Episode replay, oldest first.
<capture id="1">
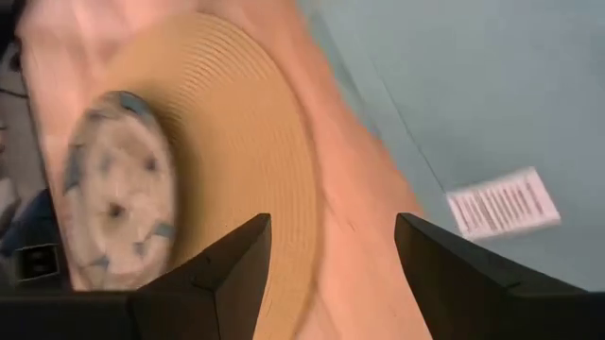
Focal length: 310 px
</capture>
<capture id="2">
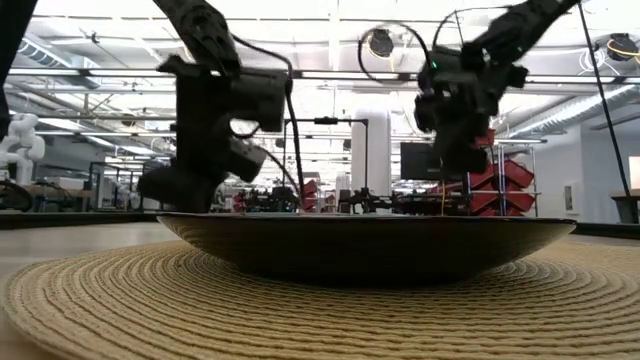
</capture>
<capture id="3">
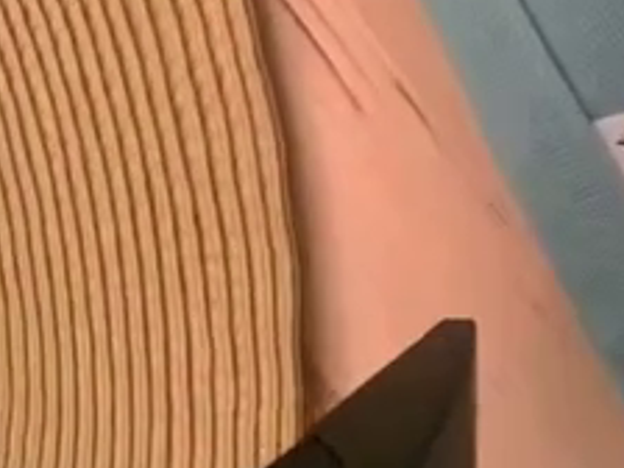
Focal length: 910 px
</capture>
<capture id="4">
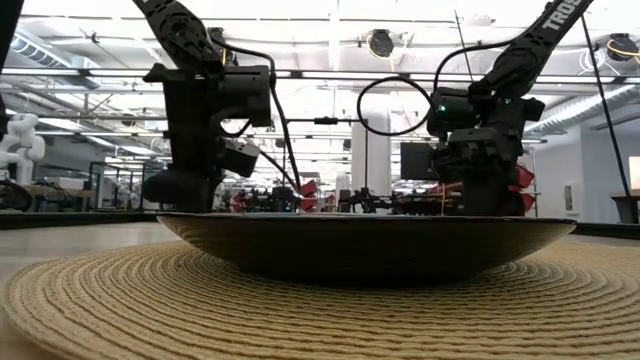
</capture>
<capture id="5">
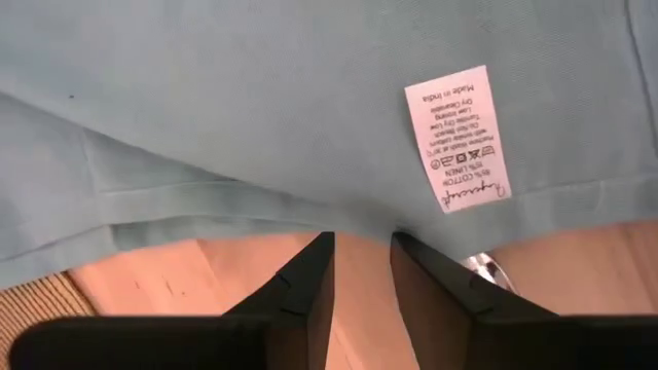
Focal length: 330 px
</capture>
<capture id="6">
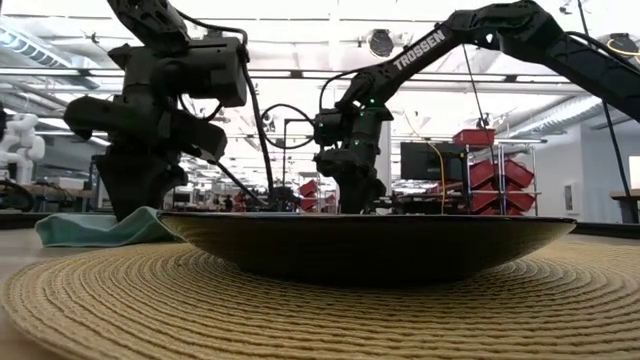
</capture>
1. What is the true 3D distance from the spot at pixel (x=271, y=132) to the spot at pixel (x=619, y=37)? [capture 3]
0.050 metres
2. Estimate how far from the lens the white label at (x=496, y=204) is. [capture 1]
0.157 metres
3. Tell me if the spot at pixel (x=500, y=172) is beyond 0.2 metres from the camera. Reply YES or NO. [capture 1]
NO
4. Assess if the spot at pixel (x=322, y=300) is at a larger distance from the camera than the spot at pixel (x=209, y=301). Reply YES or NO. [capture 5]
NO
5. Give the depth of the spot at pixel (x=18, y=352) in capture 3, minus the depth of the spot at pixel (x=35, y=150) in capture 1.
-0.313 metres
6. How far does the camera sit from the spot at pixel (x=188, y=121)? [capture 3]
0.132 metres
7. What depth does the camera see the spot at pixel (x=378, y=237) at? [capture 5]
0.117 metres
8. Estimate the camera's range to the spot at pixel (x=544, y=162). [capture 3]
0.101 metres
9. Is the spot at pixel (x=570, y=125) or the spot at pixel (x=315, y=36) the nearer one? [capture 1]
the spot at pixel (x=570, y=125)
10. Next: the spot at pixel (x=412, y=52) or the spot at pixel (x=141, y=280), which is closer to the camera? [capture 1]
the spot at pixel (x=412, y=52)
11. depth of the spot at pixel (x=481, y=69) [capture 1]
0.162 metres
